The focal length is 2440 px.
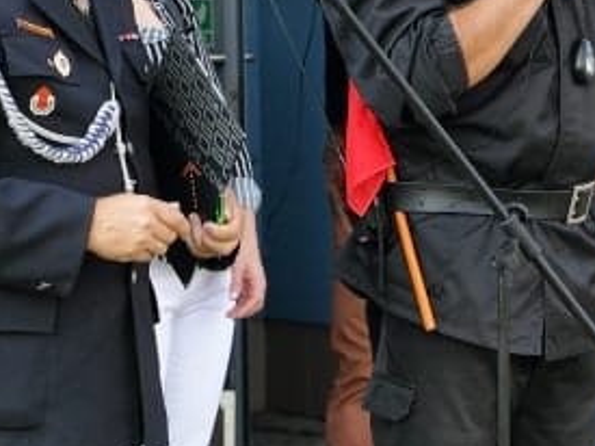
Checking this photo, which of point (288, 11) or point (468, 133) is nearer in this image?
point (468, 133)

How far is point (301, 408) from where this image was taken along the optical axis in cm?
963

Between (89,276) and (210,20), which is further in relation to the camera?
(210,20)

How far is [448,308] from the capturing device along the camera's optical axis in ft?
14.7

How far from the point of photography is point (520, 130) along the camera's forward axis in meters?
4.54

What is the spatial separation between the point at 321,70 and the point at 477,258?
4.67m

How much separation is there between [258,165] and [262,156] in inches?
2.3

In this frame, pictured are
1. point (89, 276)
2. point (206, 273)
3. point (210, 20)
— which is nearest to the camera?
point (89, 276)

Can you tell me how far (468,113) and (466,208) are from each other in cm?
18

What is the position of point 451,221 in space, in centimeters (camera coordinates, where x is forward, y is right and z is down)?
(453, 28, 0)

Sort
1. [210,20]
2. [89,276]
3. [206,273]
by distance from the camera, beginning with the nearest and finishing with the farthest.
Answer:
1. [89,276]
2. [206,273]
3. [210,20]

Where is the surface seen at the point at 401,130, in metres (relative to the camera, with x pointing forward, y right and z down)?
(4.55, 0.19, -0.17)

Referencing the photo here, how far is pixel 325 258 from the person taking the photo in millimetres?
9400

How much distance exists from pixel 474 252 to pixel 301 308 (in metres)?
5.01

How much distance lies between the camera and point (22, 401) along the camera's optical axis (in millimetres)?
4113

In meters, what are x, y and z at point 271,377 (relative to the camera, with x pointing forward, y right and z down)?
(9.73, -0.10, 0.61)

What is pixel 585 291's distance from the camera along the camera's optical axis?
464cm

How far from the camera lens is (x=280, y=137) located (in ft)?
30.6

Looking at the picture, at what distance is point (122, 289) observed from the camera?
426 cm

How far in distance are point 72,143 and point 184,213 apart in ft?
1.50

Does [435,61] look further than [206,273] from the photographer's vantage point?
No

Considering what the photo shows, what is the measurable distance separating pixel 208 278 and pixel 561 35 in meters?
1.22

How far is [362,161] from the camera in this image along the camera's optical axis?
15.0 ft
